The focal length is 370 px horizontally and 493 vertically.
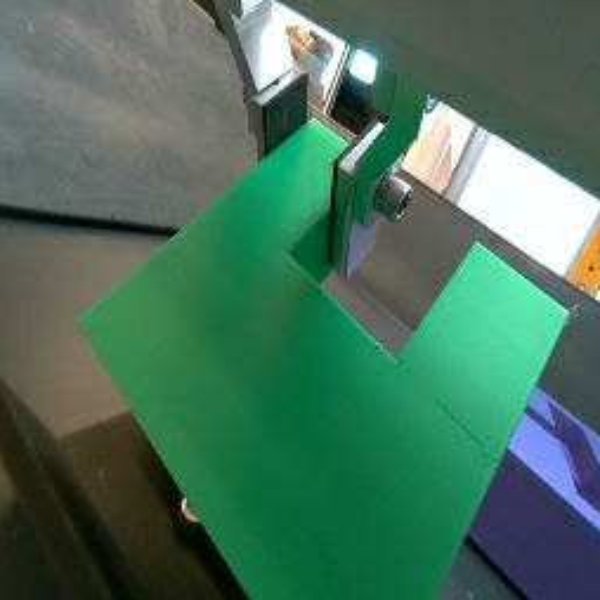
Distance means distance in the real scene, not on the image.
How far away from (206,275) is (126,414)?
3.02 inches

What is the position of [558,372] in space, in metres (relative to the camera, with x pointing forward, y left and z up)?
(0.460, -0.322, -0.067)

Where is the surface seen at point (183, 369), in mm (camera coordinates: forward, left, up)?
(97, 31, -14)

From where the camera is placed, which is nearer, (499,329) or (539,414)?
(499,329)

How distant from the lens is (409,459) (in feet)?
0.289

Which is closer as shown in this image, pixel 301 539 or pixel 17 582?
pixel 301 539

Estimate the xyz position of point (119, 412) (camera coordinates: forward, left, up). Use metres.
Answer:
(0.165, 0.082, -0.038)

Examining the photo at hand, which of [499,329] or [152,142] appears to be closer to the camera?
[499,329]

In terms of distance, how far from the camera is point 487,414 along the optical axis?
0.303ft

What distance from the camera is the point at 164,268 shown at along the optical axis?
0.111 m

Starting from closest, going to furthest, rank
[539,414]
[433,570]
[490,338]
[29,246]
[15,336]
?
[433,570], [490,338], [15,336], [29,246], [539,414]

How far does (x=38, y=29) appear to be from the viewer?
256 mm

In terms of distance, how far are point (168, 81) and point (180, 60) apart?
0.111 feet

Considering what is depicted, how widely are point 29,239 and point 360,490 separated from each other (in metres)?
0.234

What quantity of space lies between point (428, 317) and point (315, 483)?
0.156 ft

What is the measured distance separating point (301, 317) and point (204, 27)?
0.425m

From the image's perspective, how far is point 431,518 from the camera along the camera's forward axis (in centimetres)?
8.3

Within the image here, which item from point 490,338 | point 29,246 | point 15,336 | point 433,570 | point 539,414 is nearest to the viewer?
point 433,570

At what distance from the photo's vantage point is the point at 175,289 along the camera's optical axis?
108 mm

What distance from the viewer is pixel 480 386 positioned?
9.6 cm

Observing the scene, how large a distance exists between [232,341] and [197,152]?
12.49 inches

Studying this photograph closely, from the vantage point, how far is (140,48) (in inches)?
13.31

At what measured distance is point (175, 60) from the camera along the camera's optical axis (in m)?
0.377
